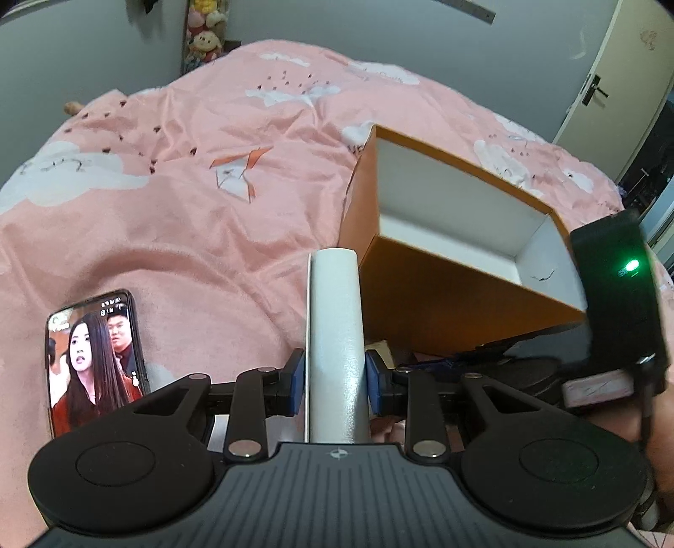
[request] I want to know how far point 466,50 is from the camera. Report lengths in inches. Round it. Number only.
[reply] 54
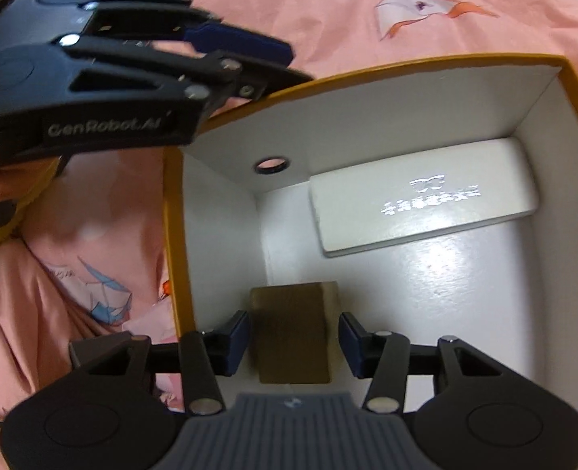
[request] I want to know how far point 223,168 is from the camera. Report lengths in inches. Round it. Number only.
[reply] 7
